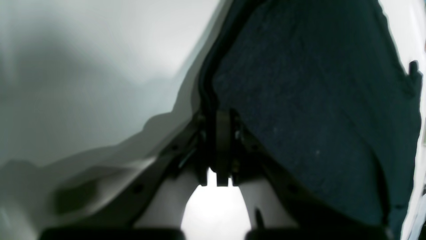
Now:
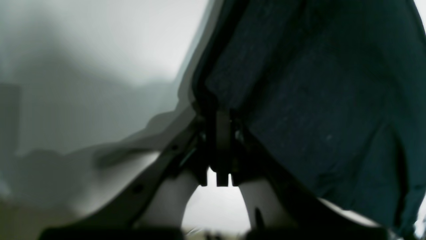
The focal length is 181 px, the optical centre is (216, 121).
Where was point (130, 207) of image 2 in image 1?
on the gripper
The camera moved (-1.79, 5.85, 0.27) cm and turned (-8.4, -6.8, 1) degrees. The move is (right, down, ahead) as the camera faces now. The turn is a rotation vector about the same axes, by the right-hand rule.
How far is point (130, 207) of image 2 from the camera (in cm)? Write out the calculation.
Same point in image 1: it moves with the camera, so can't triangulate
Depth by eye ≈ 5.5 cm
